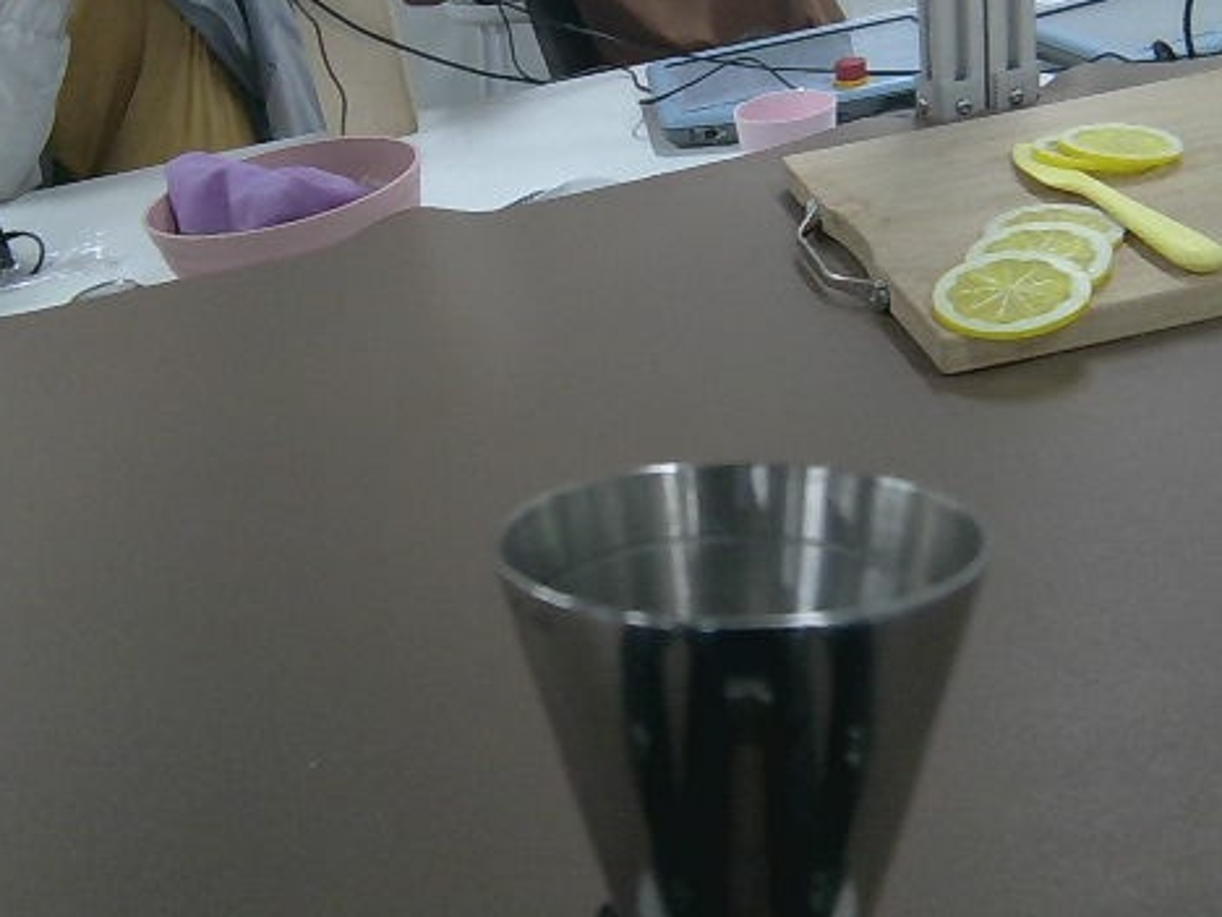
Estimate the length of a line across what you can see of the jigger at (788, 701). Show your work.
Physical size ~ 3.9 cm
Endpoints: (544, 701), (938, 701)
Size in the image = 938 - 544 = 394 px
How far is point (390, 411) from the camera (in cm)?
51.6
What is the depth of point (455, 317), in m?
0.594
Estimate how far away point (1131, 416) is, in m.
0.427
